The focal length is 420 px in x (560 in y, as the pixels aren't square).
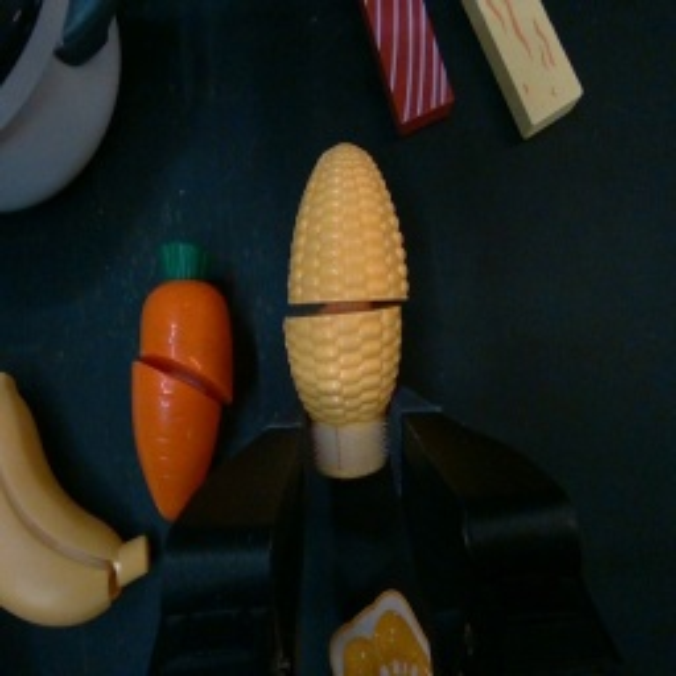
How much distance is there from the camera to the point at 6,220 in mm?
179

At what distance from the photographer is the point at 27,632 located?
163 millimetres

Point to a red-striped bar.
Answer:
(407, 56)

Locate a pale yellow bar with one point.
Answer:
[524, 59]

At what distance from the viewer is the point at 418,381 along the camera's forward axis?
0.17 metres

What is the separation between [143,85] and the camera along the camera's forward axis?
18.3cm

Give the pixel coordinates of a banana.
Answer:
(54,542)

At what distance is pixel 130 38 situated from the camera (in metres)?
0.18

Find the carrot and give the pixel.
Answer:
[180, 397]
